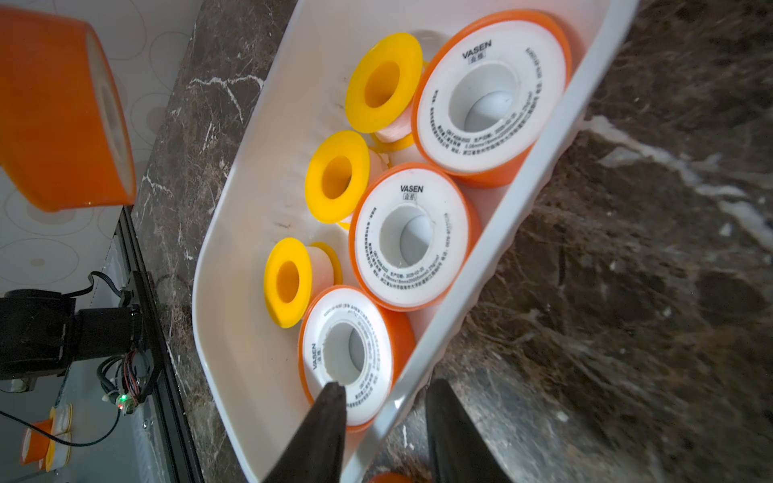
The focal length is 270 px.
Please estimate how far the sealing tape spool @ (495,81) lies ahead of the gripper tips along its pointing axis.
8.7 cm
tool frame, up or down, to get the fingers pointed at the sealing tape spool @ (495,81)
Up
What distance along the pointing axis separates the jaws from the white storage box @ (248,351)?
6.5 cm
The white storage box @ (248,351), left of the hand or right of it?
Left
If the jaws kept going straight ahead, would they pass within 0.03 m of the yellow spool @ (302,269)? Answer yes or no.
No
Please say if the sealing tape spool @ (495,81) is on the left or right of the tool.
Right
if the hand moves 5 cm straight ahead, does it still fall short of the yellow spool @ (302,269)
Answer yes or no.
Yes
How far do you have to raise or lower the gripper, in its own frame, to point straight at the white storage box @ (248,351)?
5.3 cm down
